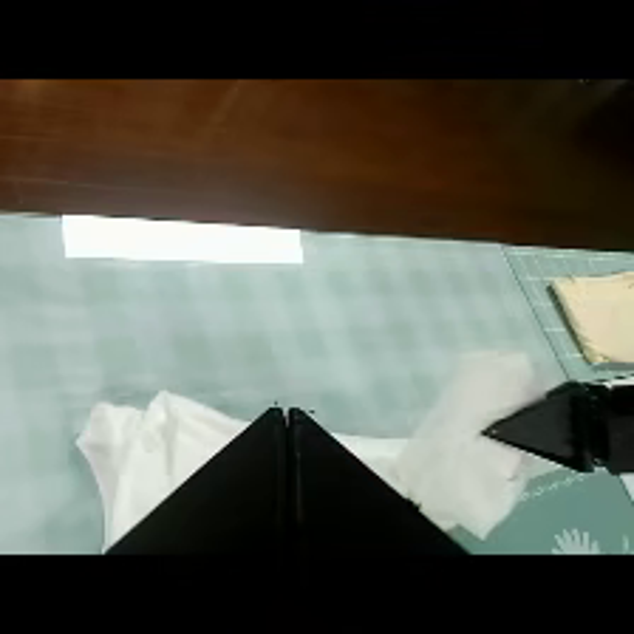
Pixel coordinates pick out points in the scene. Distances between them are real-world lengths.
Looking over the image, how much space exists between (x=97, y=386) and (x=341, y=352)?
29.2 centimetres

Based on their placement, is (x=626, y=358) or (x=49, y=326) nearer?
(x=49, y=326)

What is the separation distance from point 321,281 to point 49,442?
0.388m

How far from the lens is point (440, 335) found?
0.893 m

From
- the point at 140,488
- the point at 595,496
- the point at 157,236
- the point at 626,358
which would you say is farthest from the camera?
the point at 626,358

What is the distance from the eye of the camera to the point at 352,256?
87.5 centimetres

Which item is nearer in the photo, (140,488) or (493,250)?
(140,488)

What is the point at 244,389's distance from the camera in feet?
2.211

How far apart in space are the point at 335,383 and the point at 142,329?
22.1 cm

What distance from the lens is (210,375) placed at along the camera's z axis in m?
0.659

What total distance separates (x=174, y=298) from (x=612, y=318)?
82.2 centimetres

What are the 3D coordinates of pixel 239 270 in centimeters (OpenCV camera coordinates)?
(-6.2, -6.4, 75.6)

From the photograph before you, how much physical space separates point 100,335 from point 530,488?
550mm

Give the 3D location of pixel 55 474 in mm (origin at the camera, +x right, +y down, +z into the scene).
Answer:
(-189, 115, 535)

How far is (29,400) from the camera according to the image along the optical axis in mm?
551

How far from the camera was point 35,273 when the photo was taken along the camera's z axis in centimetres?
61.3

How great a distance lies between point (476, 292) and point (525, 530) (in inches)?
13.68

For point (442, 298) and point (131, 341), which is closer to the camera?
point (131, 341)

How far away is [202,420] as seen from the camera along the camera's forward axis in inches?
24.71

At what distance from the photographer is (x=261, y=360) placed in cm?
70.4

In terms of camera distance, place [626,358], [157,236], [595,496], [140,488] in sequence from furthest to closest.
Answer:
[626,358]
[595,496]
[157,236]
[140,488]

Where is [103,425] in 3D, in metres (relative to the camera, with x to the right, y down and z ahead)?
(-0.162, 0.083, 0.574)

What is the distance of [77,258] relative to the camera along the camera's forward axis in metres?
0.645
